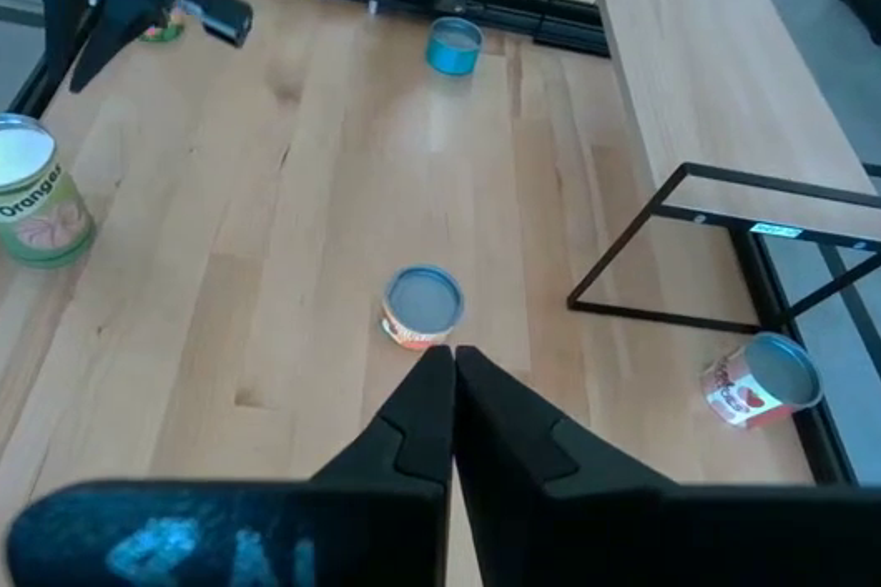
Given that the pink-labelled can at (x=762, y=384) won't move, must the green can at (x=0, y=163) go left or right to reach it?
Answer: right
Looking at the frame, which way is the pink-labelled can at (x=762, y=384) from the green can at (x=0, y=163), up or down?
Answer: down
